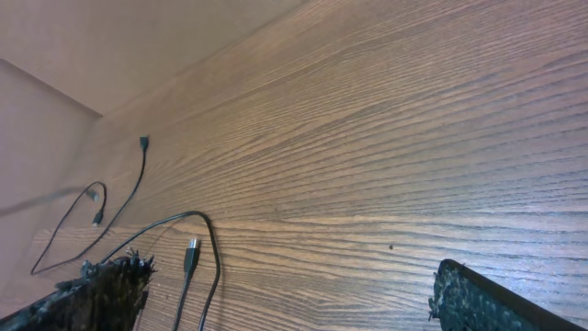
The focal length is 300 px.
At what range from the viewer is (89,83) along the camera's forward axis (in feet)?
2.703

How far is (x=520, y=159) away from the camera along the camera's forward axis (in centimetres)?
21.1

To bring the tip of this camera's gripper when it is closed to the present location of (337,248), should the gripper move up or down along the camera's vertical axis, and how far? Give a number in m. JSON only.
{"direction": "down", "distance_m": 0.040}

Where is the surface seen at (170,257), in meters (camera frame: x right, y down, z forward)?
(-0.167, 0.129, 0.408)

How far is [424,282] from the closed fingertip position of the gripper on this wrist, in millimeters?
161

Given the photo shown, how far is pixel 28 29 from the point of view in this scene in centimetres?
67.9

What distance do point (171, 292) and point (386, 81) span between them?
0.361m

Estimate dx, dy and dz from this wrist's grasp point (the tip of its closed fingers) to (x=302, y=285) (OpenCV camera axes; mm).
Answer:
(10, 75, 175)

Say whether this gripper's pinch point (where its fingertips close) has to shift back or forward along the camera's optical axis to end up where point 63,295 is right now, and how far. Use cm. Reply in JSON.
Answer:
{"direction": "back", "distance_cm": 2.9}

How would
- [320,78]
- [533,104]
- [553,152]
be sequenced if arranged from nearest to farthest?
[553,152] < [533,104] < [320,78]

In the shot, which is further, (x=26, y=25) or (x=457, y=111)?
(x=26, y=25)

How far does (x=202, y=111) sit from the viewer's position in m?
0.547

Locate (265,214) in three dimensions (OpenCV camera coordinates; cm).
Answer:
(-3.0, 5.7, 33.7)

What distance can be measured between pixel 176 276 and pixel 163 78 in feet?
1.777

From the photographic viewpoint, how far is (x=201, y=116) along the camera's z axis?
540 millimetres

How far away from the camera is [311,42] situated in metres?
0.433

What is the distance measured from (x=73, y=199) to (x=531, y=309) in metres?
0.958

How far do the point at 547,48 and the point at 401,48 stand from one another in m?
0.128

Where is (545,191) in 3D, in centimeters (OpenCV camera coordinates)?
(16.7, 1.8, 19.4)

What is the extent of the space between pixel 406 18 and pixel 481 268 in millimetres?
277

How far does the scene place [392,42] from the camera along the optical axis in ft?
1.104

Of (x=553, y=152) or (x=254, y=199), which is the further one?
(x=254, y=199)

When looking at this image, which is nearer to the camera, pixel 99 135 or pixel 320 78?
pixel 320 78

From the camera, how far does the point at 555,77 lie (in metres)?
0.221

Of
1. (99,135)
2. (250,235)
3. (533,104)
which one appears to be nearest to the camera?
(533,104)

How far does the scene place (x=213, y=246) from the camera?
0.363 m

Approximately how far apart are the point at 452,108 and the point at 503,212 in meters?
0.100
